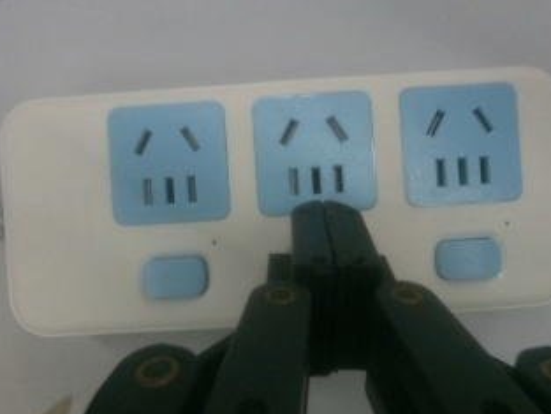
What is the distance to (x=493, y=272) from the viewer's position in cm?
10.6

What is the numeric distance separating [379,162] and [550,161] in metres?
0.05

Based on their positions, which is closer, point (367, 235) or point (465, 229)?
point (367, 235)

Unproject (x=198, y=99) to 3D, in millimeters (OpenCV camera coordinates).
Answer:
(-22, -31, 111)

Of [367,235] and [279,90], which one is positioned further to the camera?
[279,90]

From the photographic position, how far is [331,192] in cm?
10.9

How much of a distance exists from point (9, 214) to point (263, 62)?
0.10 metres

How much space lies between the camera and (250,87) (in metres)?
0.11

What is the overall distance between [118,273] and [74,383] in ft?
0.20

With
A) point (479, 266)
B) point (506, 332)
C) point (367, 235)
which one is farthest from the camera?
point (506, 332)

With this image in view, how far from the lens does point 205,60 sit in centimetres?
14.2

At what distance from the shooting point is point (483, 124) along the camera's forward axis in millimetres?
107

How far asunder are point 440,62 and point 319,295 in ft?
0.36

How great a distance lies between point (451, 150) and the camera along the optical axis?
107 mm

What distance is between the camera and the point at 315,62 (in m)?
0.14

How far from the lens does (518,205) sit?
107 mm

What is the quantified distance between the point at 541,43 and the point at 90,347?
0.658 feet

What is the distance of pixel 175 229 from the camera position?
0.363ft

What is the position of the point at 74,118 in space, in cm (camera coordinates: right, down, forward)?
(-5.8, -2.6, 11.2)

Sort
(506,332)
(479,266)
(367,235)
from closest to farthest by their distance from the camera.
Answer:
(367,235), (479,266), (506,332)

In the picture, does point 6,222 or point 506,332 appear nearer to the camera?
point 6,222

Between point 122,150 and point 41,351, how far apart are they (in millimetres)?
87

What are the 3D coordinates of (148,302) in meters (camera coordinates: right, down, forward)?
(-0.036, 0.027, 0.111)
